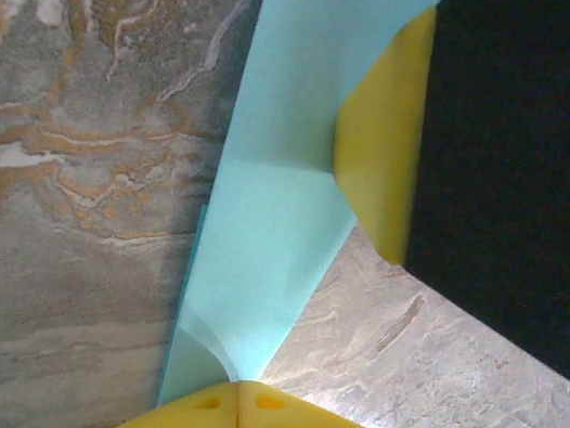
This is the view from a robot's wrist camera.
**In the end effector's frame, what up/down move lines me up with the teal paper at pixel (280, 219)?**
up 3.8 centimetres

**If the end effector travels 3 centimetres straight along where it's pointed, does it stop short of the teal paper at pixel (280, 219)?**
no

